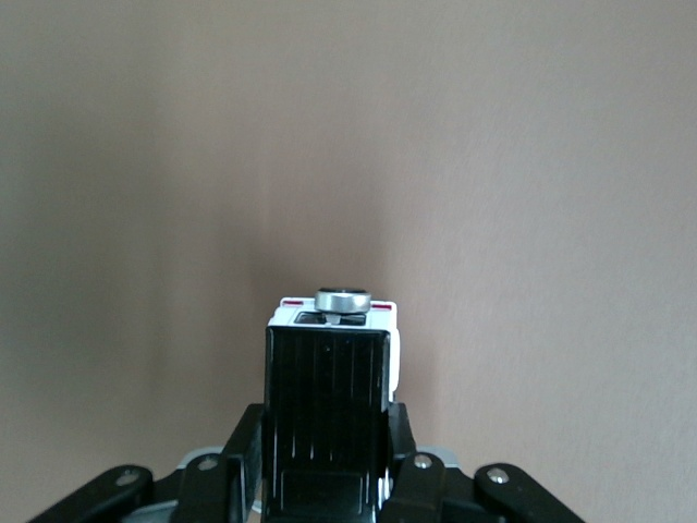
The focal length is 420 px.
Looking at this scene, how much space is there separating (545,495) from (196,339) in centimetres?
15.1

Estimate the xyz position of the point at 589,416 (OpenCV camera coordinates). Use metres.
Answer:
(0.102, 0.065, 0.180)

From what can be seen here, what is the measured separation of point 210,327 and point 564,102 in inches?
7.21

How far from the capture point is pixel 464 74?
181mm

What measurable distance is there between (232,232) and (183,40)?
0.090 meters

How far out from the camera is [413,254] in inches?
7.24

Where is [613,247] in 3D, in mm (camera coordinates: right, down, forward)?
(111, -8, 177)

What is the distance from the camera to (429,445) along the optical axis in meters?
0.185

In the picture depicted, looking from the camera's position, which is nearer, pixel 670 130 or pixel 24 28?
pixel 670 130

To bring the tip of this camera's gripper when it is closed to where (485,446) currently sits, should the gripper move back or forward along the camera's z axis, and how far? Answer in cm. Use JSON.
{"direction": "forward", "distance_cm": 1.9}

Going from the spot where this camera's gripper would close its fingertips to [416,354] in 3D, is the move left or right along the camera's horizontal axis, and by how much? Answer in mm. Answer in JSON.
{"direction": "right", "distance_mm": 39}

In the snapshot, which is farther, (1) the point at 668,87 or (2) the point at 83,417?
(2) the point at 83,417

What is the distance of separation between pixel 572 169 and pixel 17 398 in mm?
275

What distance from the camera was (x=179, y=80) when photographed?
0.191m

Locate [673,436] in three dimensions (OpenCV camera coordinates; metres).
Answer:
(0.136, 0.072, 0.177)

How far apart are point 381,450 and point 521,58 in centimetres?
16.6

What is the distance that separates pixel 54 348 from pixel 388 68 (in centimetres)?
20.1

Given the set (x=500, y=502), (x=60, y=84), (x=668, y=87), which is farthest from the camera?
(x=60, y=84)

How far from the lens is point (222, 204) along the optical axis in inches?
7.50

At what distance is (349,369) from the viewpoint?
132 mm

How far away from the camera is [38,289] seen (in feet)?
0.652

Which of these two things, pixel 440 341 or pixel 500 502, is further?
pixel 440 341

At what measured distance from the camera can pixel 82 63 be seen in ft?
0.638

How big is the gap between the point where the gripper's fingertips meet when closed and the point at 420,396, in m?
0.046

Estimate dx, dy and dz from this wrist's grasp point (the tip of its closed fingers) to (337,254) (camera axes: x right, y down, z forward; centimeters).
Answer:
(0.4, -6.7, 2.2)

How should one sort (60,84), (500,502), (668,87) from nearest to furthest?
(500,502), (668,87), (60,84)

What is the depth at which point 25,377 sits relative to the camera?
0.200m
